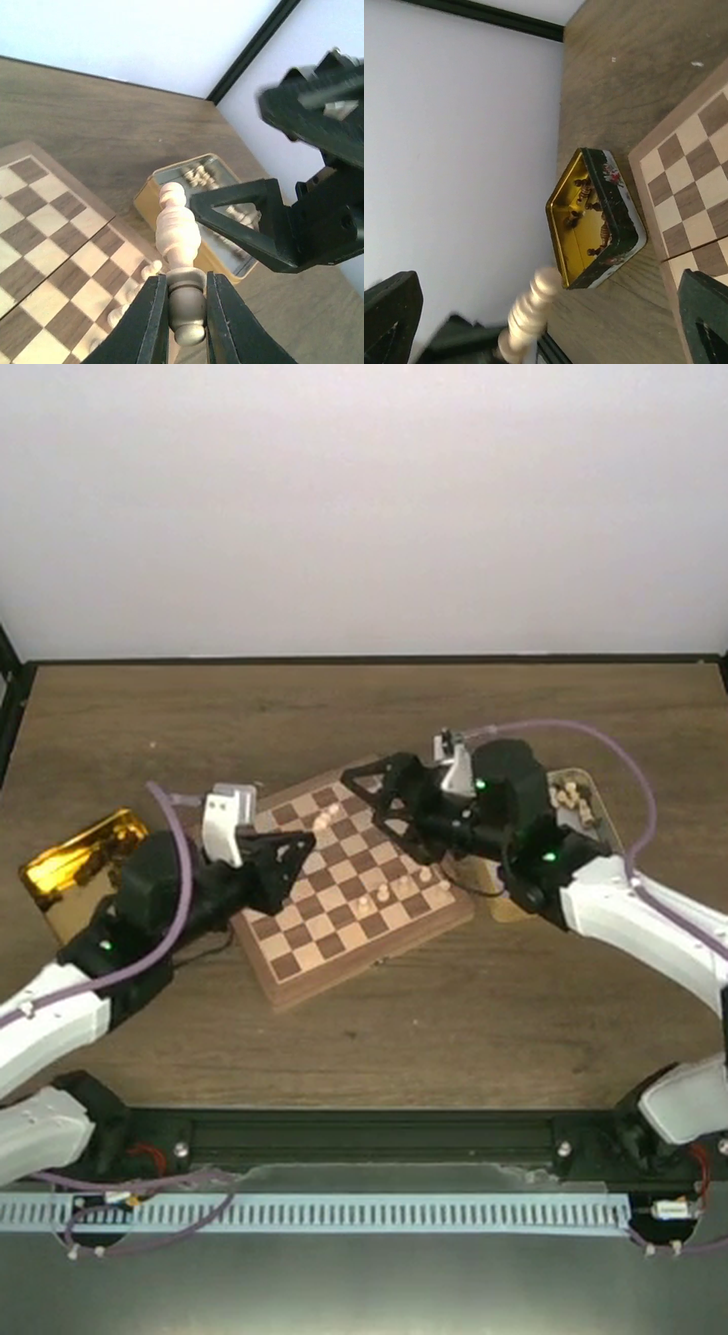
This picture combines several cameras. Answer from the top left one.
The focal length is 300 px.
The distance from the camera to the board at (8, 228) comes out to 28 cm.
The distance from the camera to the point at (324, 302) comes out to 53 cm.
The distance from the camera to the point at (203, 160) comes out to 53 cm.
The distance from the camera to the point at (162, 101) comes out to 69 cm.
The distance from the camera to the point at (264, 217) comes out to 21 cm.
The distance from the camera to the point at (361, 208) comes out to 16 cm.
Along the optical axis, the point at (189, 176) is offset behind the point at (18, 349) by 30 cm.
